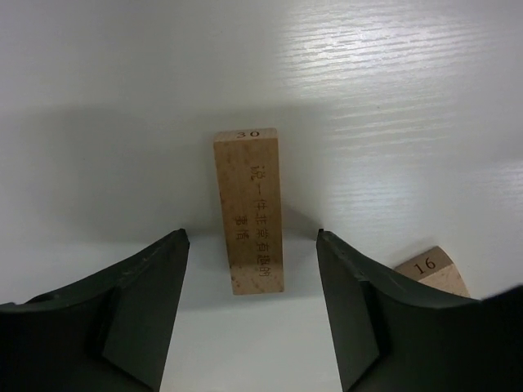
(1) How far are you from the wood block at x=246, y=154? Measure from the fingertips. Round it.
Solution: 0.04 m
